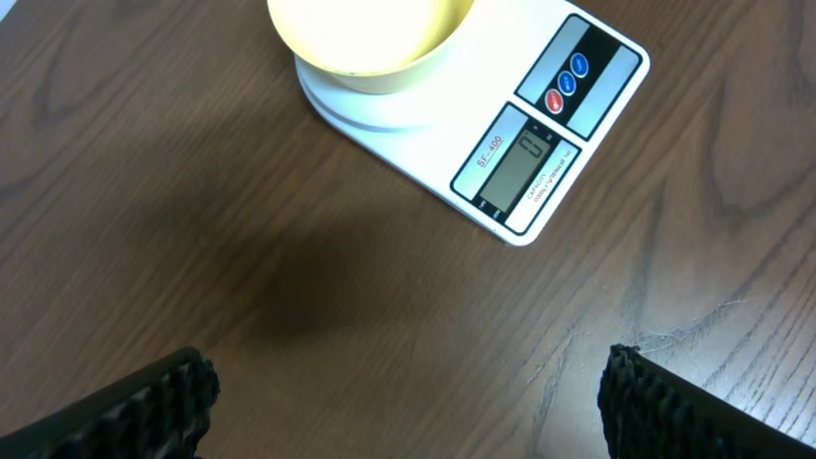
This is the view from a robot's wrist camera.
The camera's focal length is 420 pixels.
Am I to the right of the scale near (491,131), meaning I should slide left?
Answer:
No
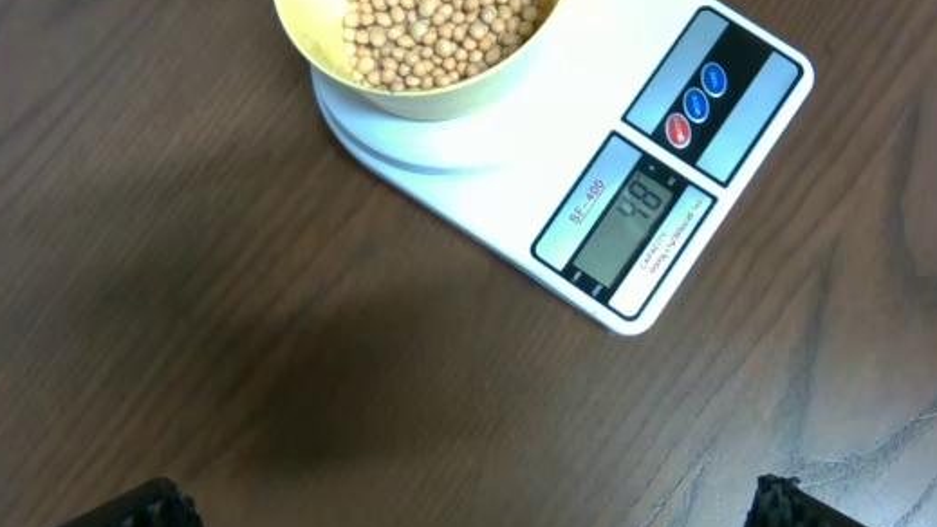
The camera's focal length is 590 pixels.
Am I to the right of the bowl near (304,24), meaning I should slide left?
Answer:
Yes
